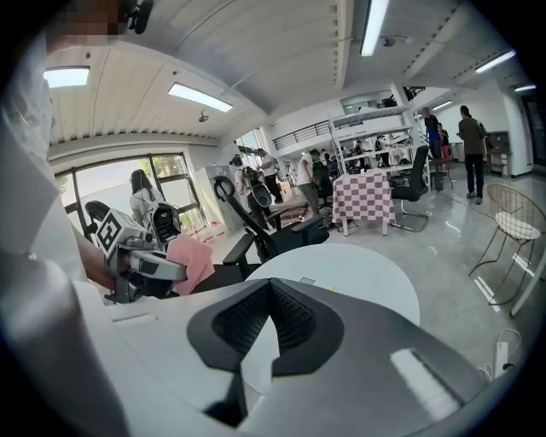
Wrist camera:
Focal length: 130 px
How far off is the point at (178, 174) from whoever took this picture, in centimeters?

Approximately 282.2 centimeters.

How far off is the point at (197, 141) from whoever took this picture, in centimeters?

Approximately 296.5 centimeters.

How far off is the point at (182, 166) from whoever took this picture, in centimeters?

Approximately 294.0 centimeters.

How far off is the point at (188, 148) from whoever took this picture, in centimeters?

Approximately 280.0 centimeters.

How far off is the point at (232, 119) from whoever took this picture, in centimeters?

Approximately 278.4 centimeters.

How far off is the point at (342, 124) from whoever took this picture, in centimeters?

Approximately 231.2 centimeters.

